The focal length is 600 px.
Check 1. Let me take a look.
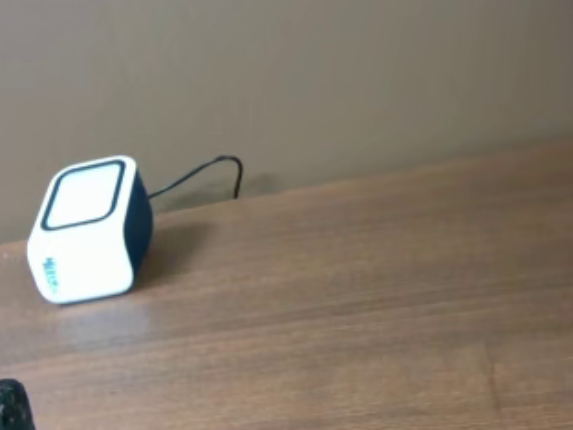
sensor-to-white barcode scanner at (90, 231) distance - 20.3 inches
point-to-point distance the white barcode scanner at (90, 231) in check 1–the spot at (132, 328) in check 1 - 3.7 inches
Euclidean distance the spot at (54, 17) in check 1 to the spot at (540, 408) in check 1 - 21.9 inches
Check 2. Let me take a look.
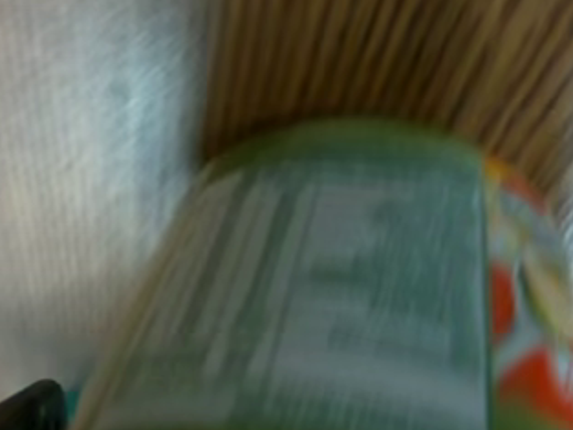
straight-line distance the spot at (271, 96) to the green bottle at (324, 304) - 1.5 inches
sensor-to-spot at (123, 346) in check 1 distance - 18.2 inches
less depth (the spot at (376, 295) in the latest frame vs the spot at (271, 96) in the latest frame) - the spot at (376, 295) in the latest frame
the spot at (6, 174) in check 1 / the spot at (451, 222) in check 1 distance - 19.6 inches
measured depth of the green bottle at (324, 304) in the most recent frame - 2.5 inches
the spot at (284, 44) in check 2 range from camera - 3.3 inches
